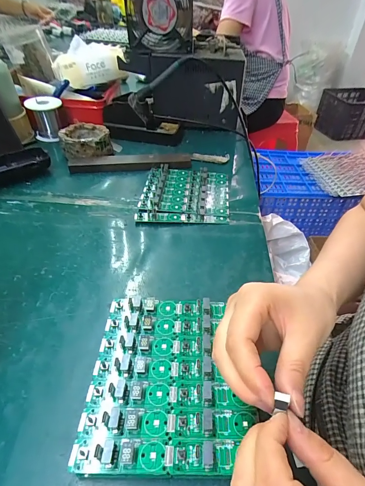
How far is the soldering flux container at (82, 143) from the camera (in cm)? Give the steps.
Edge pixels: (60, 142), (110, 138)
Actual size: about 9.2 cm
Size in pixels = sqrt((110 - 60)^2 + (142 - 138)^2) = 50 px
Focal length: about 290 px
Depth = focal length * actual size / size in pixels = 290 * 9.2 / 50 = 53.4 cm
